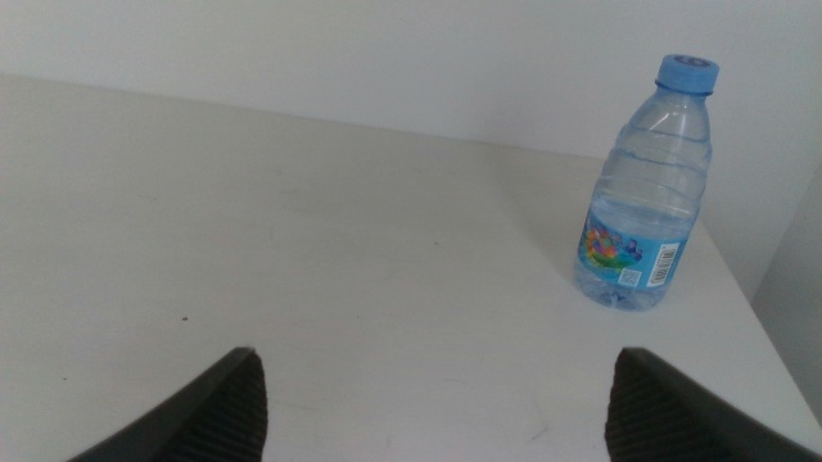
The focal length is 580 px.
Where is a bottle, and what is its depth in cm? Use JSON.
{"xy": [644, 211], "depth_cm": 36.2}
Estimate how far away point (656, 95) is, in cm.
34.5
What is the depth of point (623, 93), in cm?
59.0
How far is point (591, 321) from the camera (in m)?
0.39
